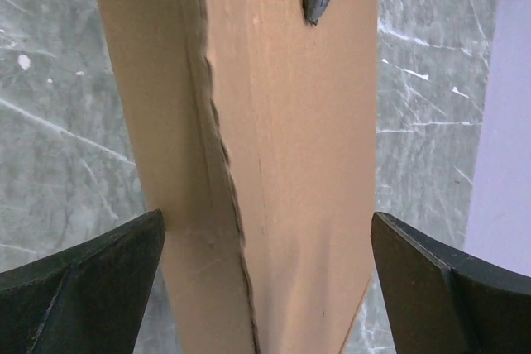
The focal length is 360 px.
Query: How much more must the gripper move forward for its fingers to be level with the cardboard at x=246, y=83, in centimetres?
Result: For the fingertips to be even with the cardboard at x=246, y=83, the arm must advance 1.8 centimetres.
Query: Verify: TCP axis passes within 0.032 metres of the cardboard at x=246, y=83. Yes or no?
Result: no
